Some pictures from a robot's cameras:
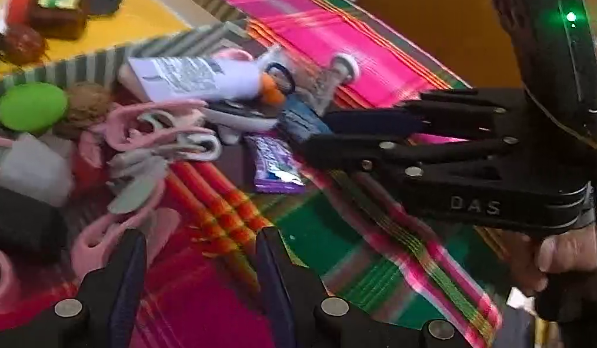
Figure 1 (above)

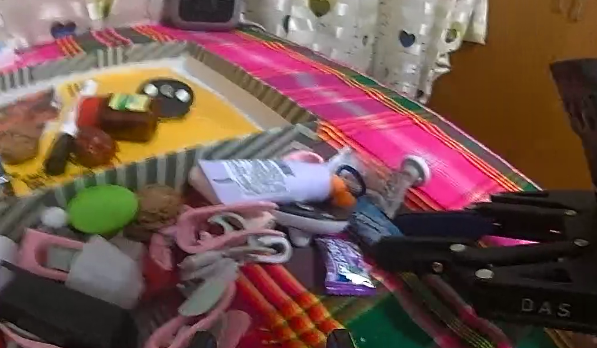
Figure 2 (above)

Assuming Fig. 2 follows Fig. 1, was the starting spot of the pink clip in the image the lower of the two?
no
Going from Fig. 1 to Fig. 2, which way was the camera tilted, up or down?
up
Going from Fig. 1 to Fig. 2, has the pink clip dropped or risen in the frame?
dropped
